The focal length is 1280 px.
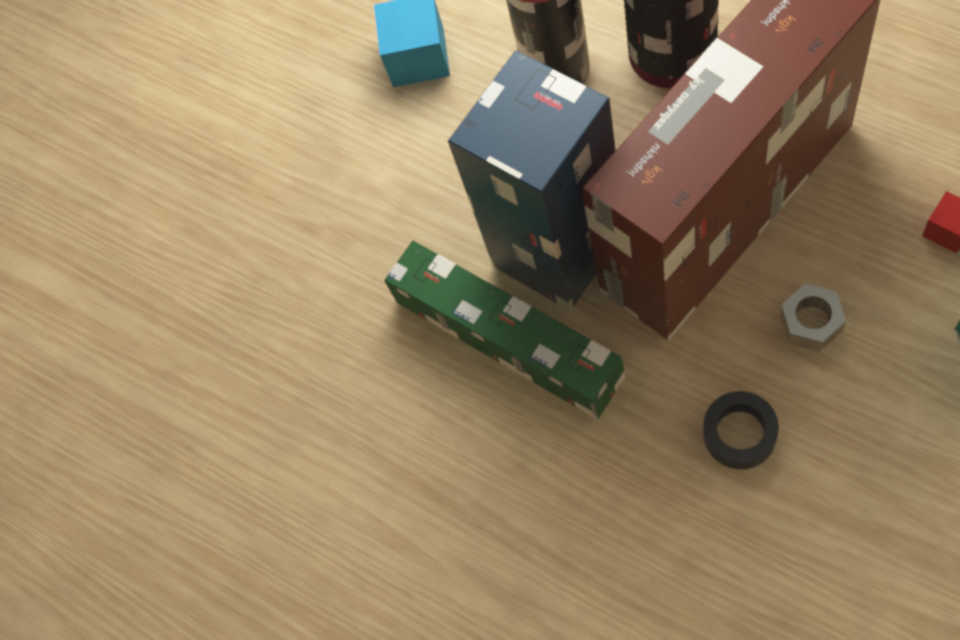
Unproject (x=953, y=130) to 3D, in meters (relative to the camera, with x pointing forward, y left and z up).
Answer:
(0.934, -0.347, 0.139)

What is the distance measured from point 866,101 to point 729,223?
0.192m

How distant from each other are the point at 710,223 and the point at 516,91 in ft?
0.491

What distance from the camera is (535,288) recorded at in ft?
3.059

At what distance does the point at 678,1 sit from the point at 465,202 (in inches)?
8.62

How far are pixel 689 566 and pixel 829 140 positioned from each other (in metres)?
0.322

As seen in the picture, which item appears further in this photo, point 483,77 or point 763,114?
point 483,77

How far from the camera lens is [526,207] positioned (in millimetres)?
792

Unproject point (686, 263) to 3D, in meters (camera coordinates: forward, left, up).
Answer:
(0.823, -0.133, 0.036)

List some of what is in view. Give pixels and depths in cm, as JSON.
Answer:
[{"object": "box", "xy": [725, 153], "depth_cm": 77.3}, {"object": "nut", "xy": [820, 302], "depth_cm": 89.0}]

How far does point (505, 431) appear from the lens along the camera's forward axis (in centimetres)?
90.4

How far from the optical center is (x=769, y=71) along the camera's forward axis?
789 millimetres

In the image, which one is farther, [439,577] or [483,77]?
[483,77]

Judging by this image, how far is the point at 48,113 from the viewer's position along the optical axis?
3.501ft

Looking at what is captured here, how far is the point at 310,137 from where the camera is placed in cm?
101.8

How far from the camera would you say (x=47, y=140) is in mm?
1057

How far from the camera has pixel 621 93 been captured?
989 mm
